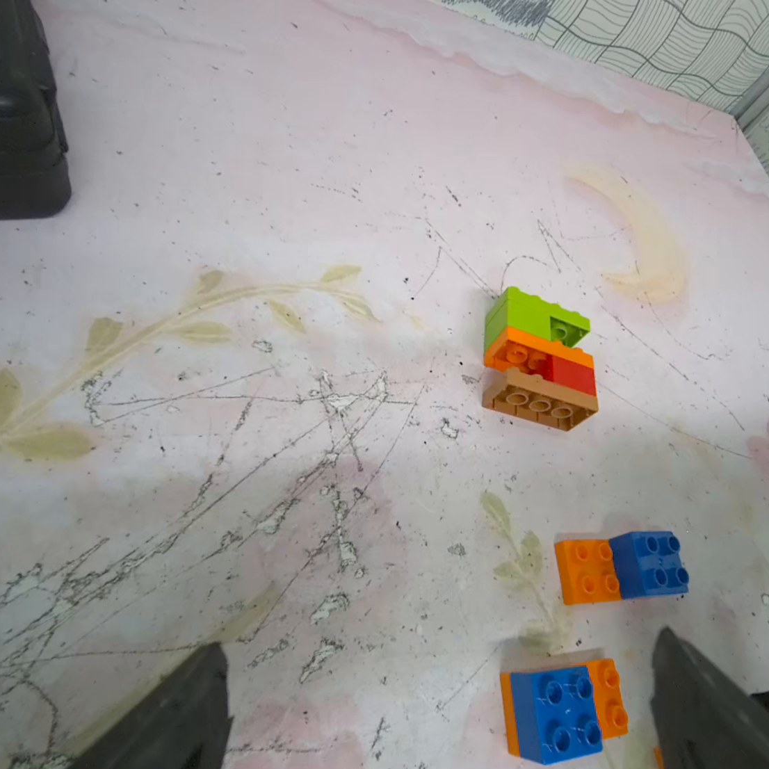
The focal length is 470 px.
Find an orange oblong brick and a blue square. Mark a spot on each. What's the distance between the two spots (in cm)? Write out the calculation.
Orange oblong brick: at (589, 580), depth: about 25.6 cm
Blue square: at (552, 697), depth: about 20.6 cm
Difference across the image: about 4.4 cm
Depth difference = 25.6 - 20.6 = 5.0 cm
Distance = sqrt(difference across the image^2 + depth difference^2) = sqrt(4.4^2 + 5.0^2) = 6.7 cm
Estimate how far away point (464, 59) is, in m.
0.453
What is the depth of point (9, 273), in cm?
21.6
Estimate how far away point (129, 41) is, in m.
0.299
